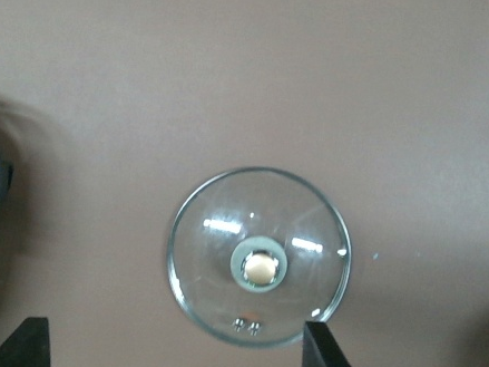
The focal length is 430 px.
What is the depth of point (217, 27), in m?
0.573
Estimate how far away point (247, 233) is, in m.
0.576
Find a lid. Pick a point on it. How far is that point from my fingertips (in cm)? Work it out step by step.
Where the fingertips would meet: pixel (176, 344), depth: about 16.4 cm
Lid: pixel (261, 249), depth: about 52.9 cm
Forward = object depth - fingertip depth = 52.9 - 16.4 = 36.5 cm
Right of the fingertips: about 8.0 cm
Down from the fingertips: about 2.1 cm
Total distance = sqrt(forward^2 + right^2 + down^2) = sqrt(36.5^2 + 8.0^2 + 2.1^2) = 37.4 cm
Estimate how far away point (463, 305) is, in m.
0.560
